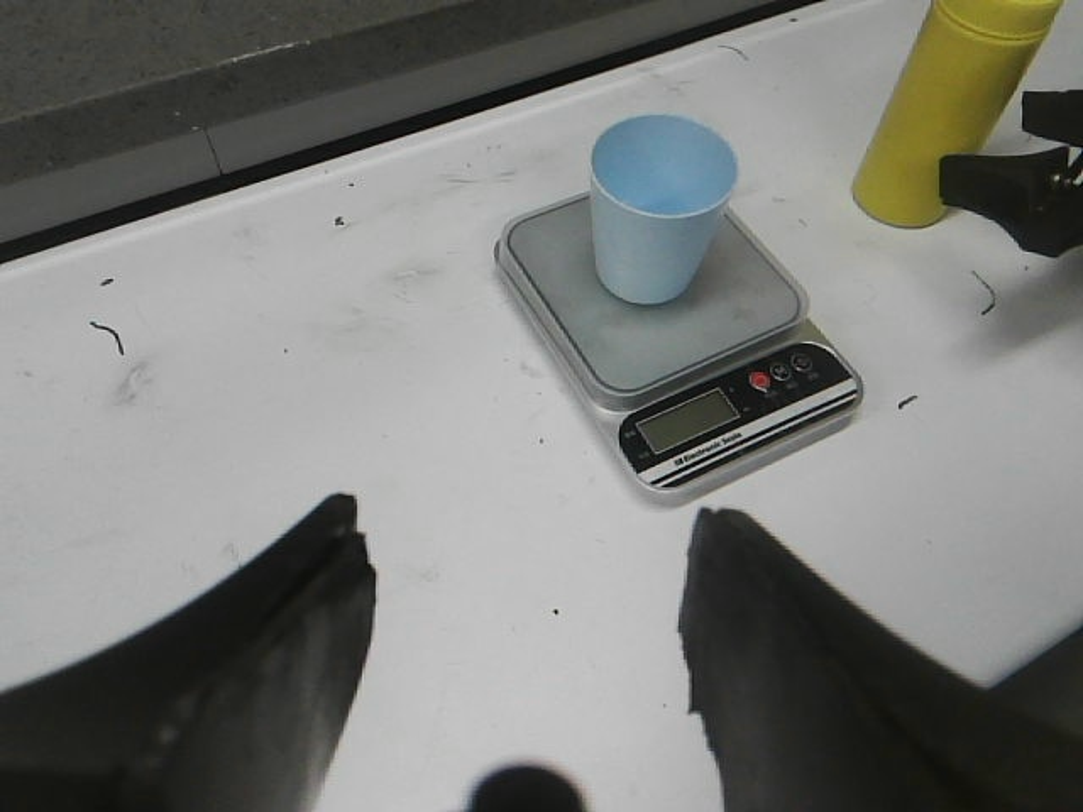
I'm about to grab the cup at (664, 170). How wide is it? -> Just about 67 mm.
